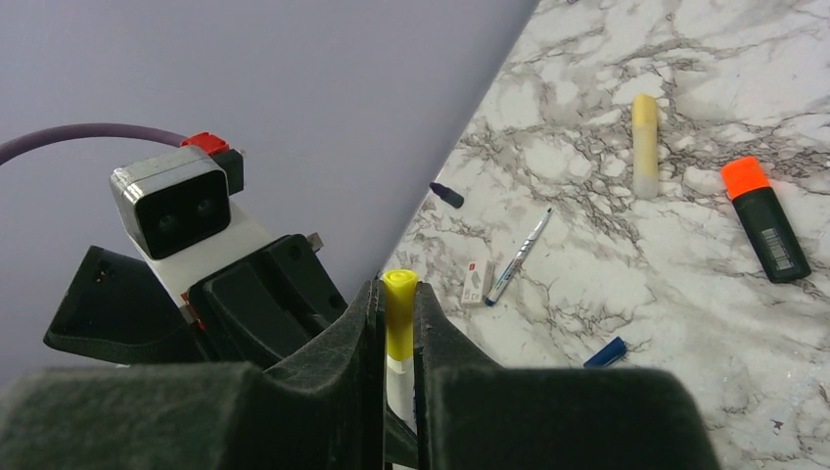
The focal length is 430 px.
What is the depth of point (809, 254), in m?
0.303
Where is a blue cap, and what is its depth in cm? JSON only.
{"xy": [615, 350], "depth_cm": 37.1}
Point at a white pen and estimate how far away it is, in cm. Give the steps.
Position in the image: (520, 257)
Edge pixels: (486, 305), (550, 213)
Apparent size = √((550 - 486)² + (305 - 213)²) = 112 px
Physical size ≈ 13.0 cm
Distance from the camera = focal length × physical size / apparent size = 430 × 13.0 / 112 = 49.9 cm
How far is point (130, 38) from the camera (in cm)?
50.1
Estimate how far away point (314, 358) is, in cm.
8.1
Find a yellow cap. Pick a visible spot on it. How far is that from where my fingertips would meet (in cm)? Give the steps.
Where the fingertips would meet: pixel (402, 291), depth ≈ 14.9 cm
Yellow cap: pixel (398, 278), depth ≈ 13.6 cm
Forward = object depth - fingertip depth = 13.6 - 14.9 = -1.3 cm
Right of the fingertips ≈ -0.1 cm
Down from the fingertips ≈ -0.6 cm
Straight-line distance = √(forward² + right² + down²) = √((-1.3)² + (-0.1)² + (-0.6)²) = 1.4 cm
